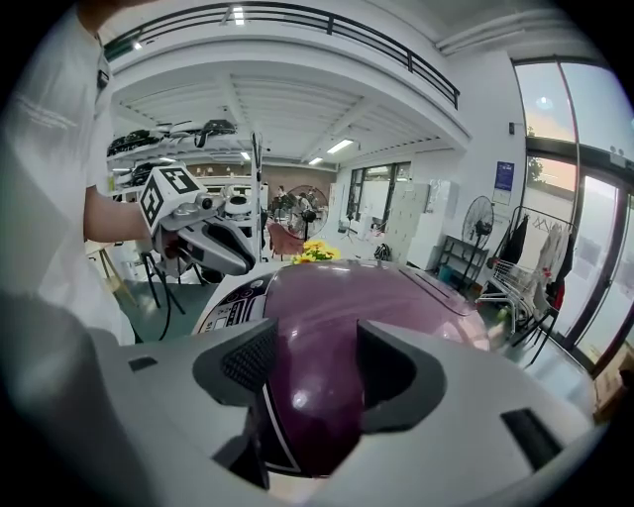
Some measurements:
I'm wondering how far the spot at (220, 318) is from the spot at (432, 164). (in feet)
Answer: 13.1 ft
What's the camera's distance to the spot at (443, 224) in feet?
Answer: 7.1 ft
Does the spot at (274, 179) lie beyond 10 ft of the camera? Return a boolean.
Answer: true
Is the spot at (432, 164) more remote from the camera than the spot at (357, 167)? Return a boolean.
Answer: false
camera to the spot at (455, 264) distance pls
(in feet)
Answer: 7.3 ft
